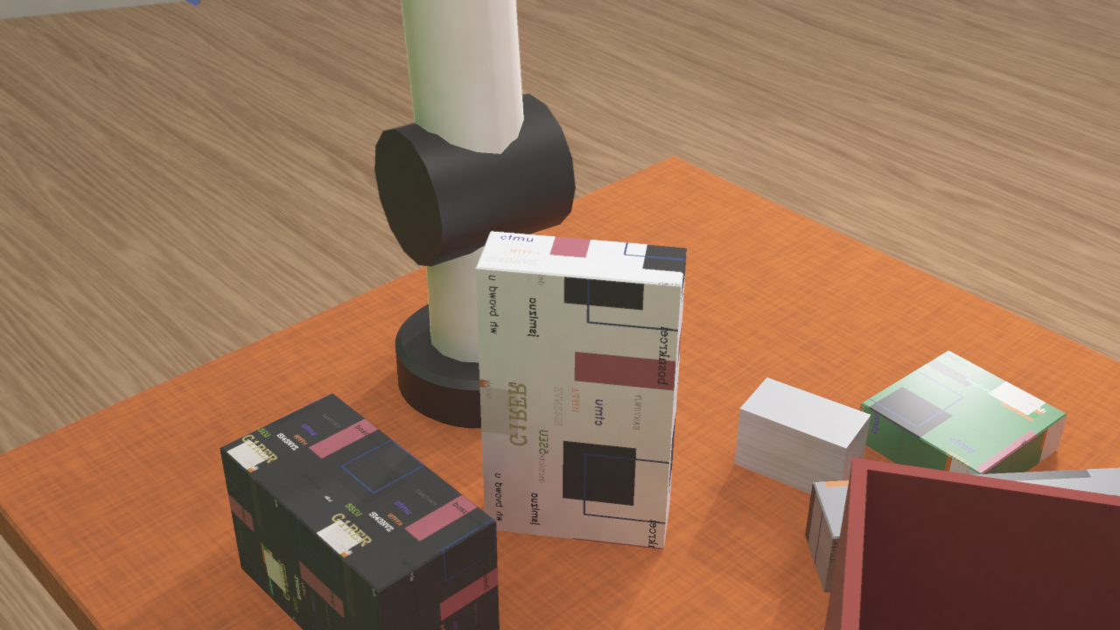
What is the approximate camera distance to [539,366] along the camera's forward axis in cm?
63.8

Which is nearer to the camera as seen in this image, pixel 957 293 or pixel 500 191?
pixel 500 191

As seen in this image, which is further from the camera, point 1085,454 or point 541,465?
point 1085,454

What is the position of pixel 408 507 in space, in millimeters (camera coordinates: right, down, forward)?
(-69, 87, 598)

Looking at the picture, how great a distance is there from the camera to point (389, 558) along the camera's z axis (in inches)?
22.49

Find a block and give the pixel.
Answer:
(799,436)

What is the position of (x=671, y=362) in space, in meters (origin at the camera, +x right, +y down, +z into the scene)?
(0.053, 0.023, 0.625)

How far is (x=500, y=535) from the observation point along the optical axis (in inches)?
27.60

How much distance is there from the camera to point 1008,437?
72.9 centimetres

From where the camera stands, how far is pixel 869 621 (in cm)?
61.0

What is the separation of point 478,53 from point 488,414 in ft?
0.603

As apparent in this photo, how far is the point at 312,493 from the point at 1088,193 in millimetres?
2614

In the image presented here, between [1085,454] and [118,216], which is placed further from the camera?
[118,216]

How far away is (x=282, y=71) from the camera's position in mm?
3399

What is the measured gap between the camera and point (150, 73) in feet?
11.110

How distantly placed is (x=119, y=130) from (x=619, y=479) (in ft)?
8.889

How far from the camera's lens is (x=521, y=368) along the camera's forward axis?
641 millimetres

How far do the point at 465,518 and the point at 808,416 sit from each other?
0.734 ft
